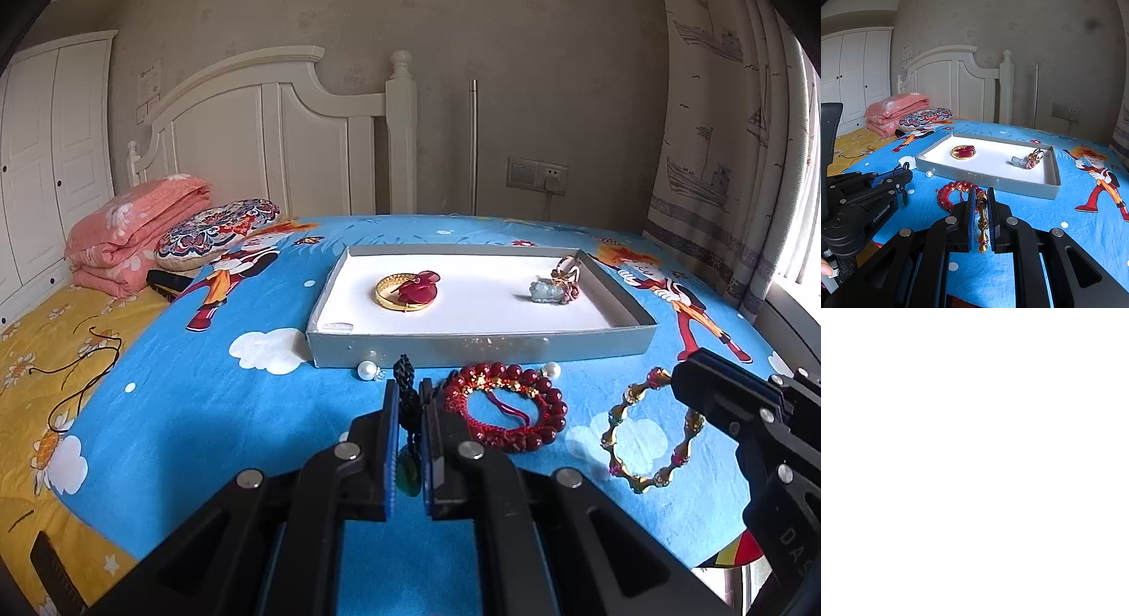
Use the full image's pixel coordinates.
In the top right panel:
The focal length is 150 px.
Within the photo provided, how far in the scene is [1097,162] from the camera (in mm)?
332

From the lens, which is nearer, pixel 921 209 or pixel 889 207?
pixel 889 207

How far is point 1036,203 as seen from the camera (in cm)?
22.4

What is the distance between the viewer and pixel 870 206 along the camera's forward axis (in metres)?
0.095

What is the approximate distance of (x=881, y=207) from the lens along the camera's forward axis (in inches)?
3.77

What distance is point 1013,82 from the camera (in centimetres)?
85.8

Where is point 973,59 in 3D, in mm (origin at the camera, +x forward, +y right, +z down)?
(931, -22, -704)

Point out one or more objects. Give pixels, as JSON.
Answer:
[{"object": "gold bangle", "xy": [982, 220]}]

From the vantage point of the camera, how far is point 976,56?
3.061ft

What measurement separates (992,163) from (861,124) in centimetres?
227.8

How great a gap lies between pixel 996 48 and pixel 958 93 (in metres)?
0.467

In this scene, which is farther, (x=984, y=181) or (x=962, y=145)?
(x=962, y=145)

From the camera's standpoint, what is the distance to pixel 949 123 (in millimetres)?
633

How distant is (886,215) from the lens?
100 mm

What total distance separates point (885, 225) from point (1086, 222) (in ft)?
1.063

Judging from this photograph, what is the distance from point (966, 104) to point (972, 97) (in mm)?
79

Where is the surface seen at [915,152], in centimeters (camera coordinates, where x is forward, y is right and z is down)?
(40.4, -17.4, -0.5)

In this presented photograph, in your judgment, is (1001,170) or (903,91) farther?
(903,91)
